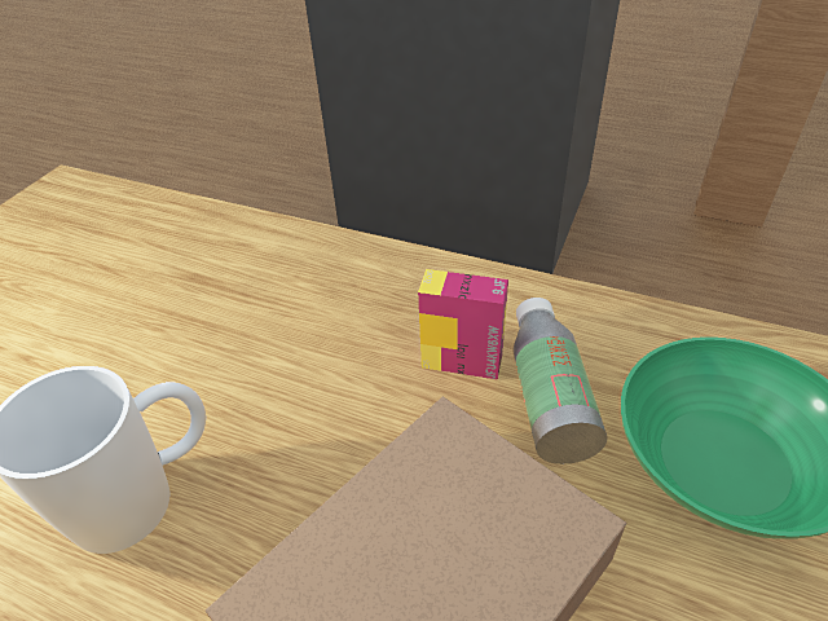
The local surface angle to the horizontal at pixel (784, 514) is 42°.
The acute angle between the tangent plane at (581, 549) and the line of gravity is 90°.
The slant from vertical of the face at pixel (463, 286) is 90°.
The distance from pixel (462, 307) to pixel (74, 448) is 0.28 m.
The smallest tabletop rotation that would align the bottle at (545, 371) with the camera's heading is 1°.
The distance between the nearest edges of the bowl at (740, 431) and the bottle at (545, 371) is 0.01 m.
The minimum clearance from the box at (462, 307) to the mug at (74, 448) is 0.17 m.
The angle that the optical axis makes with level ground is 44°.
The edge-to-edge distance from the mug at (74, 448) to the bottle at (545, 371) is 0.22 m.
